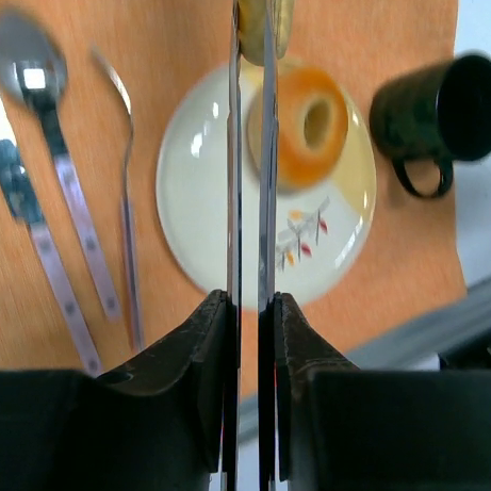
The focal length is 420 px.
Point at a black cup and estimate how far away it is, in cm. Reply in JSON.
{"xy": [459, 119], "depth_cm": 39.7}
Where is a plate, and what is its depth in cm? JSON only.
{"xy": [324, 221], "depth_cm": 38.1}
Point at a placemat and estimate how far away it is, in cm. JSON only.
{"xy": [163, 42], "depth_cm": 29.5}
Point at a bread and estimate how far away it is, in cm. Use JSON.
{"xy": [312, 107], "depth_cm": 31.9}
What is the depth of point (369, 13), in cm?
36.9
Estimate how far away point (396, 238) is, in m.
0.437
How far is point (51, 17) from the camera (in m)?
0.261
